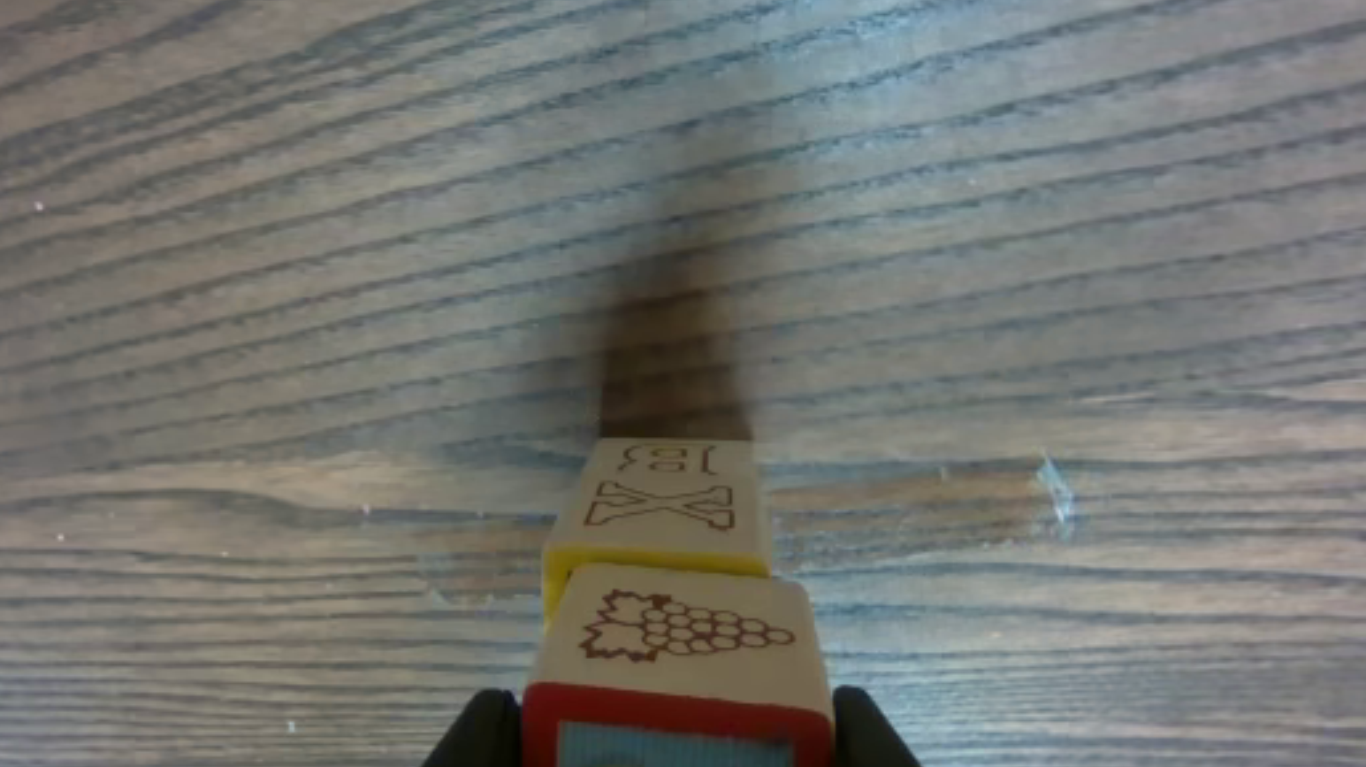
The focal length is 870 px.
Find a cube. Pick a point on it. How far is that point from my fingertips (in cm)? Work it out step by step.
Where the fingertips would meet: pixel (639, 743), depth ≈ 9.5 cm
Cube: pixel (677, 709), depth ≈ 8.1 cm
Ahead = object depth - fingertip depth = 8.1 - 9.5 = -1.4 cm
Right of the fingertips ≈ 0.4 cm
Down from the fingertips ≈ -0.8 cm
Distance = sqrt(ahead^2 + right^2 + down^2) = sqrt((-1.4)^2 + 0.4^2 + (-0.8)^2) = 1.7 cm
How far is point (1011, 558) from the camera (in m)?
0.170
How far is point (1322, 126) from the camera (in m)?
0.143
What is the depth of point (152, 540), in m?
0.186
